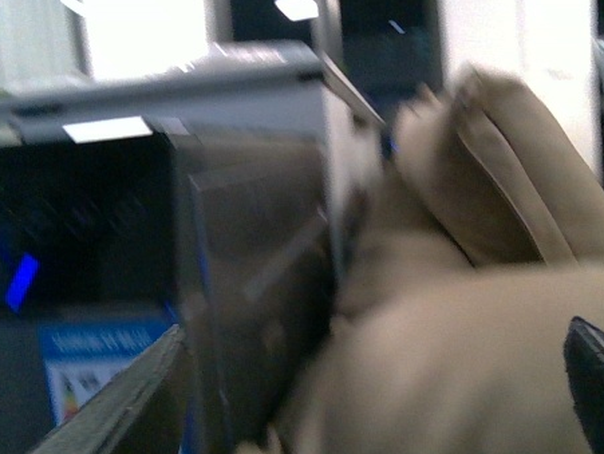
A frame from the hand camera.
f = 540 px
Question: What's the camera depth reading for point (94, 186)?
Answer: The camera's distance to point (94, 186) comes out to 28.1 centimeters.

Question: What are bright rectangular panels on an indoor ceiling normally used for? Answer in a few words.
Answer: Lighting a room

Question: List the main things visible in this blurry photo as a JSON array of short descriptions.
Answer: ["large beige or tan shape", "dark box-like shapes", "blue and white patch", "bright blue glow", "bright white patches", "dark rounded shapes at the bottom corners"]

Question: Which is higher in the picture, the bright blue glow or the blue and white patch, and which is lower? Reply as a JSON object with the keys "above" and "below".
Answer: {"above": "bright blue glow", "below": "blue and white patch"}

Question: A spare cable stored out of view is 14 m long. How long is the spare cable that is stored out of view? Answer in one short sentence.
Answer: The spare cable is 14 m long.

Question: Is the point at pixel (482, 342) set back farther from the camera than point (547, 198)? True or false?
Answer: False.

